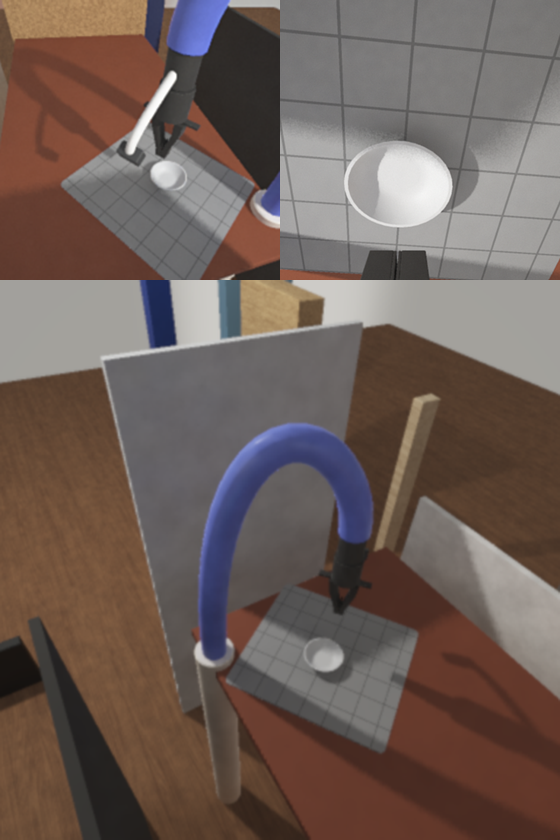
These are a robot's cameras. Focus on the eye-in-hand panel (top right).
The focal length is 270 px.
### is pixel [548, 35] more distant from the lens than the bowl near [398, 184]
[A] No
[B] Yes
[A] No

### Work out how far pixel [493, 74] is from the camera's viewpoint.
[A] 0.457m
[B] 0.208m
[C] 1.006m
[B] 0.208m

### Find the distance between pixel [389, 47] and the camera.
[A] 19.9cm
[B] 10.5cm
[A] 19.9cm

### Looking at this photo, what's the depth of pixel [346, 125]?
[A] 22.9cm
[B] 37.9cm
[A] 22.9cm

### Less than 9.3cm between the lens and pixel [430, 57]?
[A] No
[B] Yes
[A] No

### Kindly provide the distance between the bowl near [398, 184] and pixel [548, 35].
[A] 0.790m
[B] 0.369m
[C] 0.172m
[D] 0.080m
[C] 0.172m

